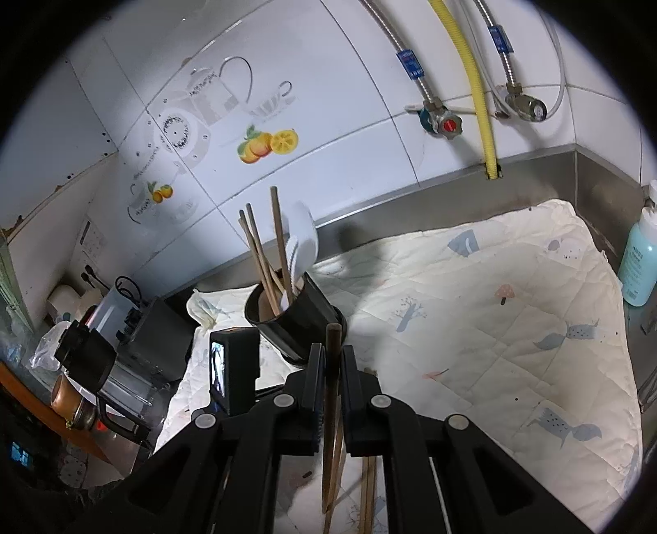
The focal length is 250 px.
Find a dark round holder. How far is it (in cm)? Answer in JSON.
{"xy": [299, 327], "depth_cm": 30.7}
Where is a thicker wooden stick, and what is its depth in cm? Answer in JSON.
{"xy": [274, 199], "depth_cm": 22.7}
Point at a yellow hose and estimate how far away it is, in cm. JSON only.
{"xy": [491, 160], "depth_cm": 28.0}
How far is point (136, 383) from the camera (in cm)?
42.2
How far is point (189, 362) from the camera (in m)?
0.509
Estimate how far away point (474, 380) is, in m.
0.225
